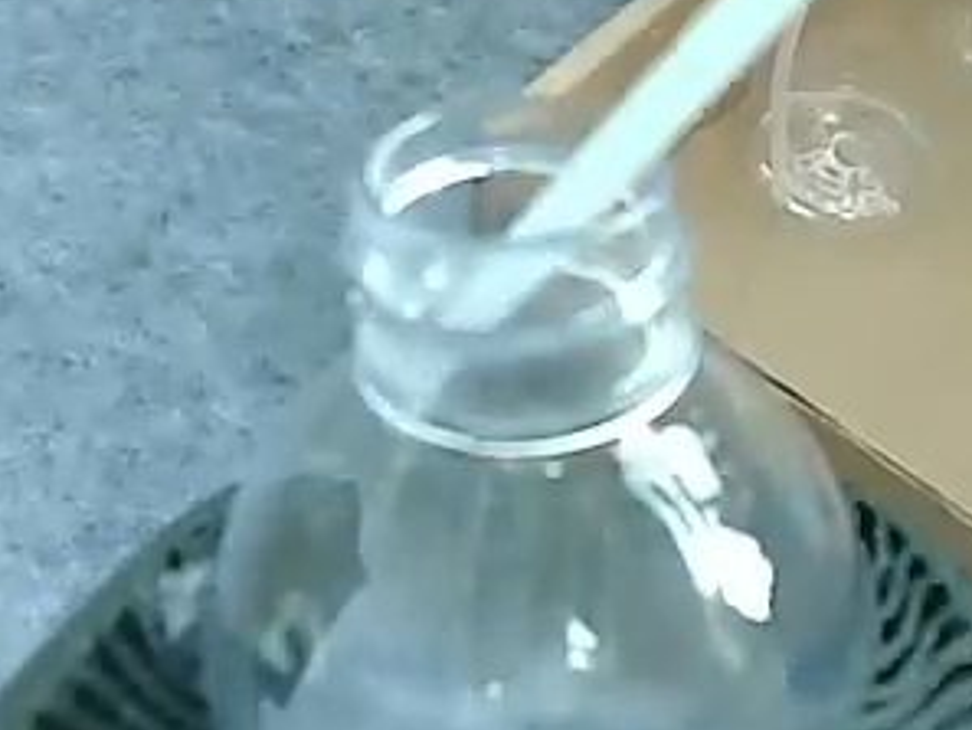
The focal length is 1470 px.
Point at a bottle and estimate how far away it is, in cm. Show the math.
Location: (541, 607)
Edges: (224, 549), (852, 549)
Apparent size = 852 - 224 = 628 px
Physical size ≈ 4.4 cm
Depth = focal length * physical size / apparent size = 1470 * 4.4 / 628 = 10.3 cm
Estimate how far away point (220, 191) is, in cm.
27.0
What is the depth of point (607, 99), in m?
0.241
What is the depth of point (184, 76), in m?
0.289
